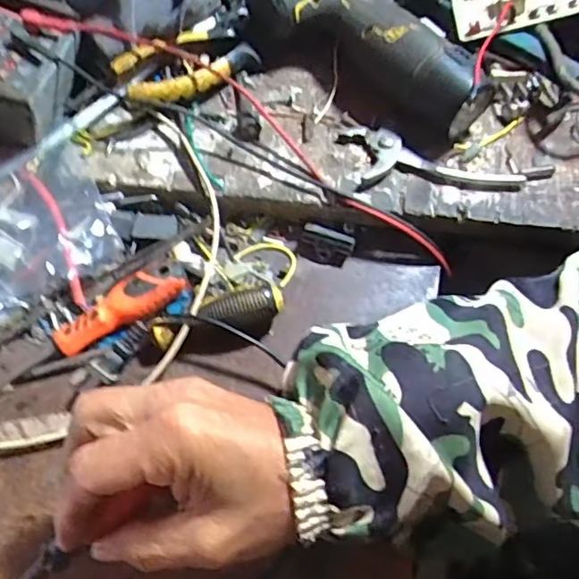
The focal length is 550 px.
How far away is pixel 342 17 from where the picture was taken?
1.342 ft

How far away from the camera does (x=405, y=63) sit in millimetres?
379

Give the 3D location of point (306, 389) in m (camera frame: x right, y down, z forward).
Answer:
(0.009, 0.051, 0.279)

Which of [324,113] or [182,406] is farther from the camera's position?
[324,113]

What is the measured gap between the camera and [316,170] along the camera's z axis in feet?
1.310

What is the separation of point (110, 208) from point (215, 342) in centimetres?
12.7

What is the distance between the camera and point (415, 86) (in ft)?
1.257

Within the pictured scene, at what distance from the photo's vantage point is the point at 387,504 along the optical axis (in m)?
0.246

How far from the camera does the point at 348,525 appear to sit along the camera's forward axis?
0.251 meters

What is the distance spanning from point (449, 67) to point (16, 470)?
38.2 cm

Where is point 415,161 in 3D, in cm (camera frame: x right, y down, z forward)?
(9.1, -9.2, 39.4)

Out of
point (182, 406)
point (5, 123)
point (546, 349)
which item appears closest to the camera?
point (182, 406)

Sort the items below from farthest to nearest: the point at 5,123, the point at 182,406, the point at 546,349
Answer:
the point at 5,123 > the point at 546,349 > the point at 182,406

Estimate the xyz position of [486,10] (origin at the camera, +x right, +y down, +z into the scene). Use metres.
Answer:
(0.152, -0.215, 0.422)

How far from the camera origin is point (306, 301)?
38.6 centimetres

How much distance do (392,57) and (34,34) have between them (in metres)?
0.266

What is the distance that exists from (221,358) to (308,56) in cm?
24.5

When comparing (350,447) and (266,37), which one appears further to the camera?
(266,37)

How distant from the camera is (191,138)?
1.348ft

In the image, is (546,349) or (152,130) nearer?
(546,349)

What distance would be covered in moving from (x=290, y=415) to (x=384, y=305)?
143 mm

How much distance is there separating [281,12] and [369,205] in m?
0.159

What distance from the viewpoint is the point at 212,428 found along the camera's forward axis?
23.8 cm
